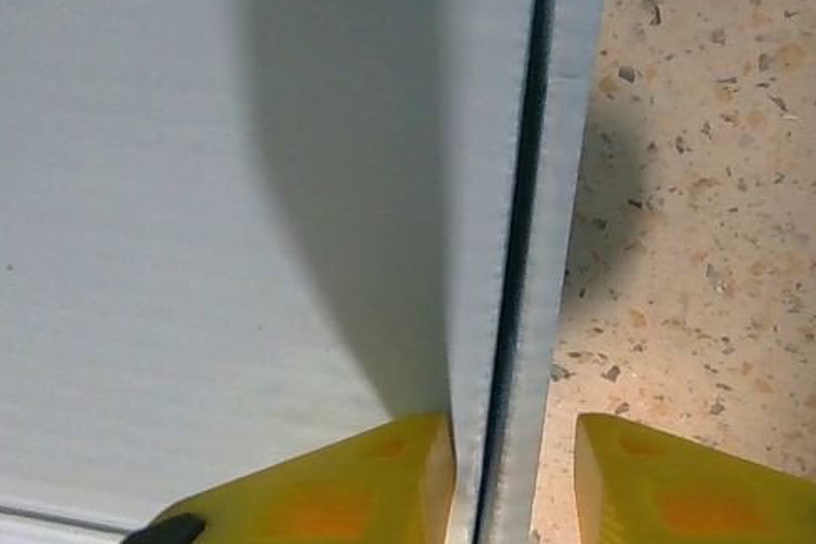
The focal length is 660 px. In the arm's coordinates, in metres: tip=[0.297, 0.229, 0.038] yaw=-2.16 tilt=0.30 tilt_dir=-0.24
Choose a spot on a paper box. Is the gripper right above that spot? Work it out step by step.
Paper box: pixel (212, 130)
Where the gripper would land: (509, 446)
Gap right in the picture: about -0.039 m
Gap up in the picture: about 0.045 m
Picture right, in the arm's axes = (cos(yaw), sin(yaw)) = (cos(-2.16), sin(-2.16)) = (-0.556, -0.831)
Picture up, in the arm's axes = (-sin(yaw), cos(yaw)) = (0.831, -0.556)
Move = gap right * picture right + gap up * picture up = -0.039 * (-0.556, -0.831) + 0.045 * (0.831, -0.556) = (0.059, 0.007) m
Target = tip + move = (0.297, 0.229) + (0.059, 0.007) = (0.356, 0.236) m
Length of the move = sqrt(0.059^2 + 0.007^2) = 0.059 m
Lined up (within 0.02 m)? 0.059 >= 0.02, so no
